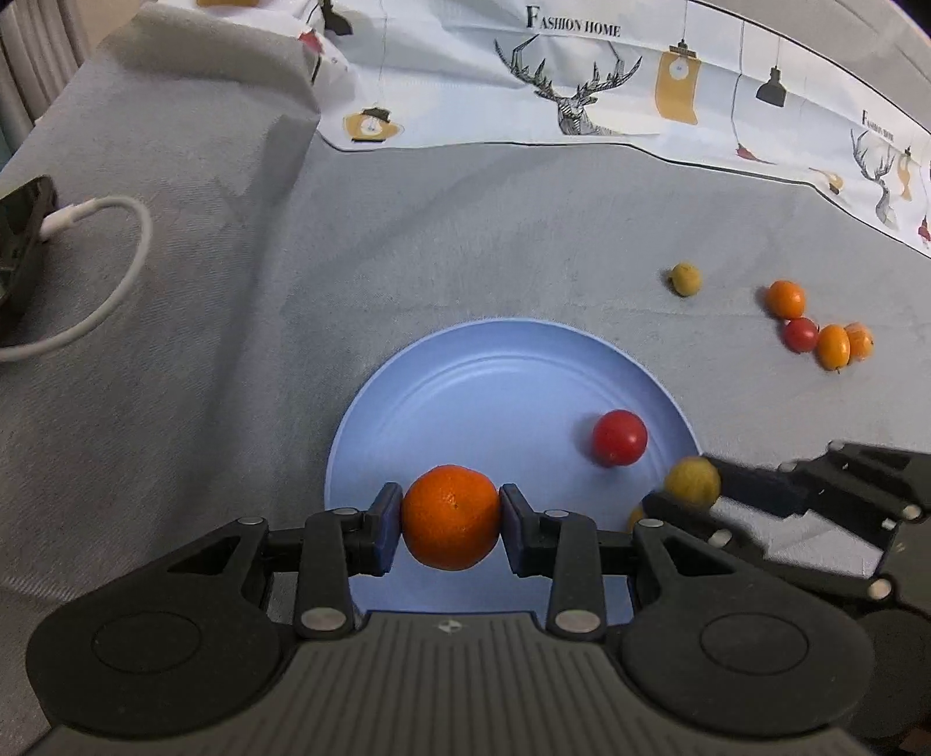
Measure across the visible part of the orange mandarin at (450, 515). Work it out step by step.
Actual size ≈ 3.4 cm
Edges: (450, 464), (450, 571)
Apparent size = 571 − 464 = 107 px
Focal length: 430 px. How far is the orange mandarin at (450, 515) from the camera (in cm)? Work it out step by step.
Depth = focal length × actual size / apparent size = 430 × 3.4 / 107 = 13.7 cm
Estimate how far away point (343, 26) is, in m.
0.325
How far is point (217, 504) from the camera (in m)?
0.186
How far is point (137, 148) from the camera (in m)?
0.141
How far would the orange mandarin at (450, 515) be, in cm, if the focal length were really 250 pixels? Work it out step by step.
Depth = focal length × actual size / apparent size = 250 × 3.4 / 107 = 7.9 cm
